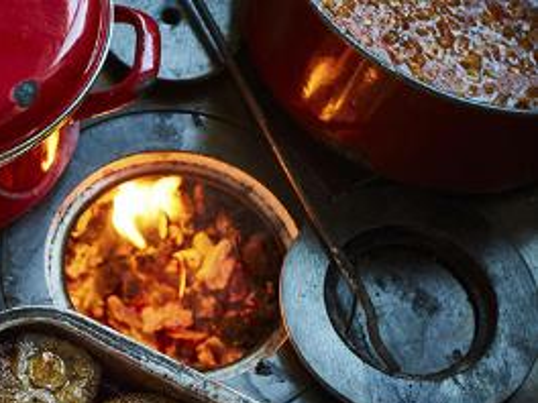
(1) I'm wondering whether the stove fire opening located at column 178, row 265 is less wide than 0.3 m.
Solution: Yes.
